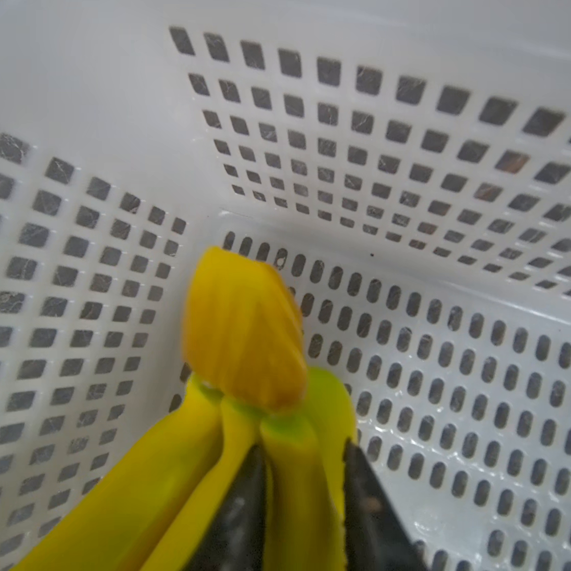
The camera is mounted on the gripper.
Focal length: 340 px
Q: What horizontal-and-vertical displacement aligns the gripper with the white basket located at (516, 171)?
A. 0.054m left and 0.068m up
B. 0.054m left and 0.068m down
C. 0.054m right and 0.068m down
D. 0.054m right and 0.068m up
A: D
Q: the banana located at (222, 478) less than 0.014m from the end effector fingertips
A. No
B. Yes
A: A
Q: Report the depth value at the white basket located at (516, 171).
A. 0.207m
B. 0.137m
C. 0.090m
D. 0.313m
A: C
